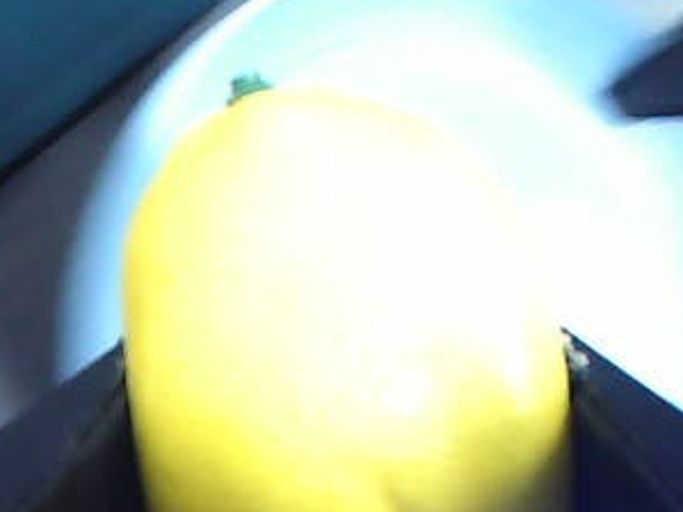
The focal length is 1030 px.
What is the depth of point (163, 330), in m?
0.103
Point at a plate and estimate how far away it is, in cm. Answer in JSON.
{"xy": [670, 266], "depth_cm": 38.4}
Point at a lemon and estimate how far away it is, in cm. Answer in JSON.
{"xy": [346, 373], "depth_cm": 9.7}
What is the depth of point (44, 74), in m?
0.349
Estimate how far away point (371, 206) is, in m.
0.104
